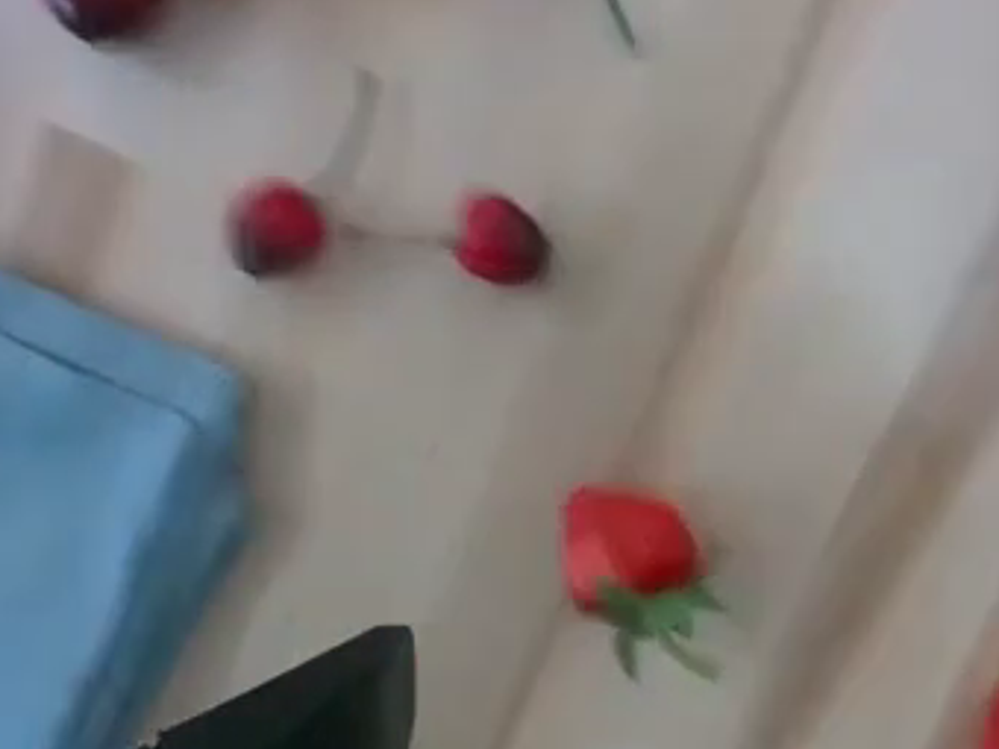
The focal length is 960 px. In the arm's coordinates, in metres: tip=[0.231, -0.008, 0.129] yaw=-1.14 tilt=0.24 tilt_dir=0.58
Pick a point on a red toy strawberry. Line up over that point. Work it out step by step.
Red toy strawberry: pixel (627, 541)
Spot straight below the gripper: (702, 520)
Gap right in the picture ~ -0.017 m
Gap up in the picture ~ -0.002 m
Picture right, in the arm's axes = (cos(yaw), sin(yaw)) = (cos(-1.14), sin(-1.14)) = (0.418, -0.909)
Picture up, in the arm's axes = (-sin(yaw), cos(yaw)) = (0.909, 0.418)
Move = gap right * picture right + gap up * picture up = -0.017 * (0.418, -0.909) + (-0.002) * (0.909, 0.418) = (-0.009, 0.015) m
Goal = tip + move = (0.231, -0.008) + (-0.009, 0.015) = (0.222, 0.007) m
Distance to move = sqrt((-0.009)**2 + 0.015**2) = 0.017 m
Lined up before the move (within 0.02 m)? 0.017 < 0.02, so yes
